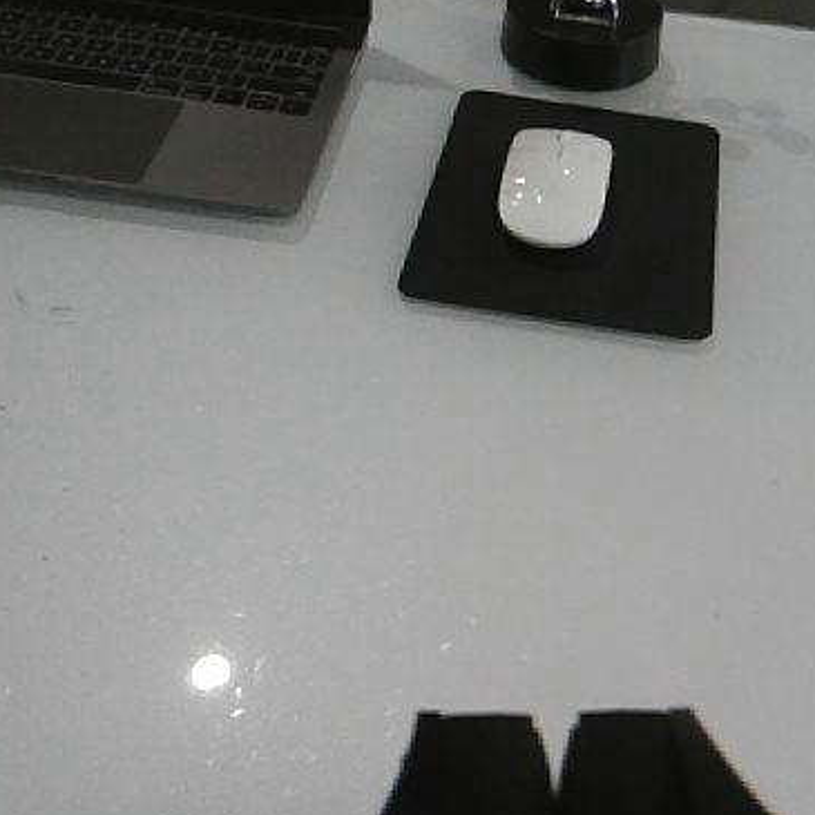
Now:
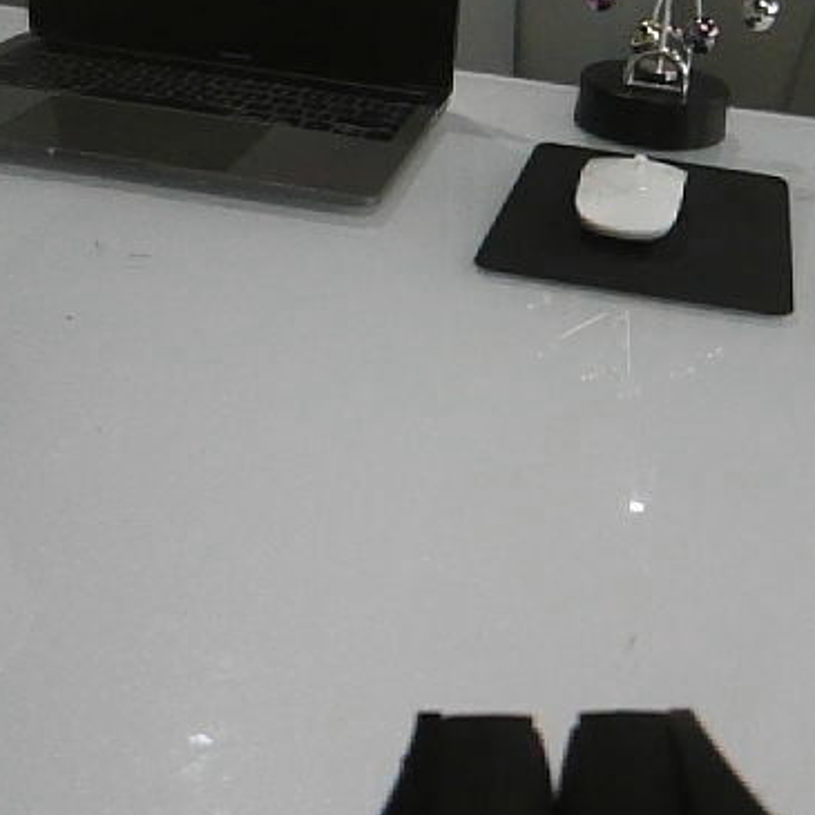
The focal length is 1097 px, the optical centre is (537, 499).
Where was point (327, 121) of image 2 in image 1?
[239, 88]
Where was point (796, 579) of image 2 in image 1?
[695, 689]
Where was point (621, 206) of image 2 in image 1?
[546, 205]
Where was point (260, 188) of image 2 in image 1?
[176, 199]
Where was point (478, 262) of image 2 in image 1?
[403, 289]
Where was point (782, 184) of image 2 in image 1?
[713, 136]
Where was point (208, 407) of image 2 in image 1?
[147, 518]
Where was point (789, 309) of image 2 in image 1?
[709, 330]
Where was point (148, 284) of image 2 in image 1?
[74, 350]
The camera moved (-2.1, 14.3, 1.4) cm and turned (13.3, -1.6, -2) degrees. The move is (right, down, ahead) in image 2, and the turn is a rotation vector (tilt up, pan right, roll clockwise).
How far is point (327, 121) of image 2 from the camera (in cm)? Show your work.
Match in image 1: (239, 88)
Lens distortion: small
Without the rotation = (239, 88) rotated by (-13.3, 1.6, 2) degrees = (297, 353)
Disparity in y = 353 − 121 = 232 px
Pixels from centre = 353 − 499 = -146 px
Depth = (focal length × move down − pixels from centre × move ahead) ÷ disparity = (1097 × 14.3 − (-146) × 1.4) ÷ 232 = (15687.1 − (-204.4)) ÷ 232 = 15891.5 ÷ 232 = 68.5 cm
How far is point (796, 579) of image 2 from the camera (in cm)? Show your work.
Match in image 1: (695, 689)
Lens distortion: small
Without the rotation = (695, 689) rotated by (-13.3, 1.6, 2) degrees = (727, 976)
Disparity in y = 976 − 579 = 397 px
Pixels from centre = 976 − 499 = 477 px
Depth = (focal length × move down − pixels from centre × move ahead) ÷ disparity = (1097 × 14.3 − 477 × 1.4) ÷ 397 = (15687.1 − 667.8) ÷ 397 = 15019.3 ÷ 397 = 37.8 cm
